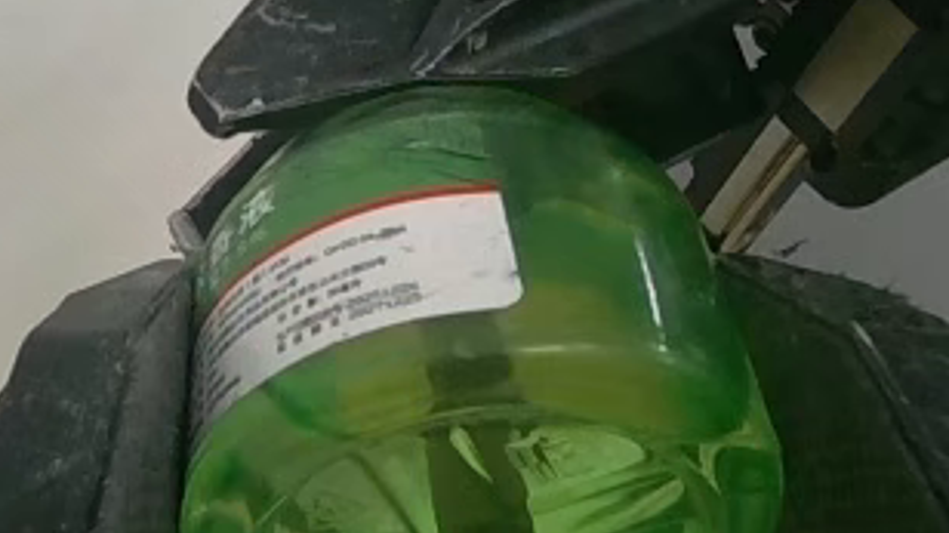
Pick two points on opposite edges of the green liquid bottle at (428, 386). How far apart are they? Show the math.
True size ≈ 3.8 cm
Edges: (192, 386), (756, 386)
Apparent size = 756 - 192 = 564 px
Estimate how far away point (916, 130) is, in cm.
12.6
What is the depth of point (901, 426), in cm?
6.8
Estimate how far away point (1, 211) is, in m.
0.334
